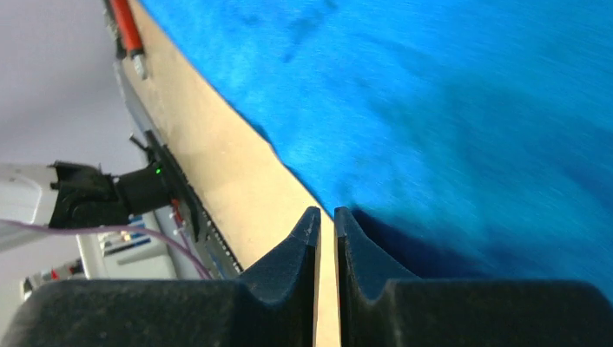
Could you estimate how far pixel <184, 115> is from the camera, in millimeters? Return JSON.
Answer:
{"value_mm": 397}
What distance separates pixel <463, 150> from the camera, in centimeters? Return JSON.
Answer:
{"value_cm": 11}
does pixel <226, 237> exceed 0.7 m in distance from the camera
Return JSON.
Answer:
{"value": false}
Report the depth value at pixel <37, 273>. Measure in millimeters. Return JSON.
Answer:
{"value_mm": 1070}
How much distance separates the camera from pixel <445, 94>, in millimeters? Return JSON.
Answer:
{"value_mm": 108}
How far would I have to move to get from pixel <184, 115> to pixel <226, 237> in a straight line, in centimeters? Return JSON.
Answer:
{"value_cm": 14}
